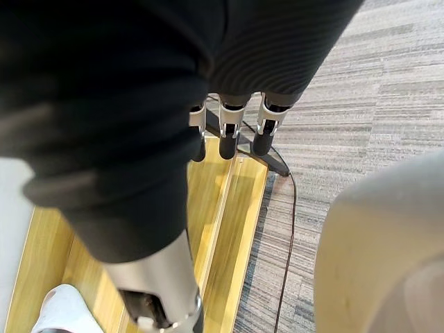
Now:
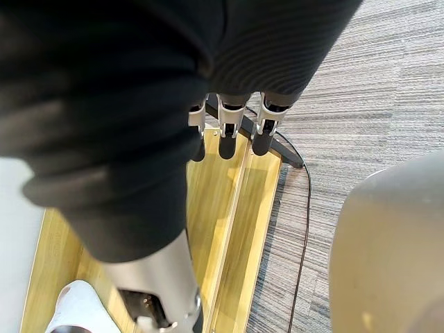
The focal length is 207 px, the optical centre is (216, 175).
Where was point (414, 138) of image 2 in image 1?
[391, 150]
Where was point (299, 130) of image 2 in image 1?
[285, 140]
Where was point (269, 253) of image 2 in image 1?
[256, 258]
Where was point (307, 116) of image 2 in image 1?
[293, 127]
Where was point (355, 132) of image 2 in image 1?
[337, 144]
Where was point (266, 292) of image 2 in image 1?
[253, 297]
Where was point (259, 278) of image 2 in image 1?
[245, 283]
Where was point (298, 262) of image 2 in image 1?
[284, 267]
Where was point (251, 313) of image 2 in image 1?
[238, 318]
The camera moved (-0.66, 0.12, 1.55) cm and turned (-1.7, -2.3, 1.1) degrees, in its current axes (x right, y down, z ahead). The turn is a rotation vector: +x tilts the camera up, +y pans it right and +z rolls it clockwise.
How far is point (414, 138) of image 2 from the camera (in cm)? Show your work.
In image 1: (391, 150)
Lens distortion: small
Corrected for the turn = (391, 150) rotated by (1.7, 2.3, -1.1) degrees = (406, 139)
Disparity in x = 406 − 414 = -8 px, too small to triangulate
Depth ≈ 43.2 cm
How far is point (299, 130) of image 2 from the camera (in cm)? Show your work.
In image 1: (285, 140)
Lens distortion: small
Corrected for the turn = (285, 140) rotated by (1.7, 2.3, -1.1) degrees = (294, 132)
Disparity in x = 294 − 299 = -5 px, too small to triangulate
Depth ≈ 59.3 cm
